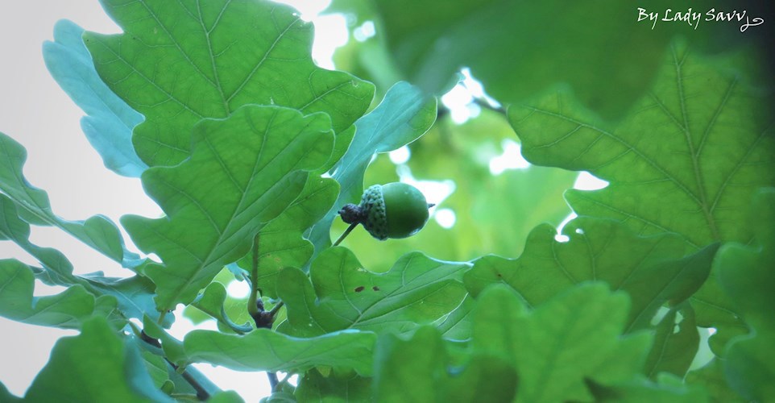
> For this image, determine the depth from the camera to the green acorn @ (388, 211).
About 13.2 inches
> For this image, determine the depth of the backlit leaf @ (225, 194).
About 10.7 inches
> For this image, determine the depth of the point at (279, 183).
About 10.6 inches
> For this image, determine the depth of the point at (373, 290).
About 11.4 inches
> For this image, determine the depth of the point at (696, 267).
About 10.0 inches
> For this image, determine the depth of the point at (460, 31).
About 7.8 inches
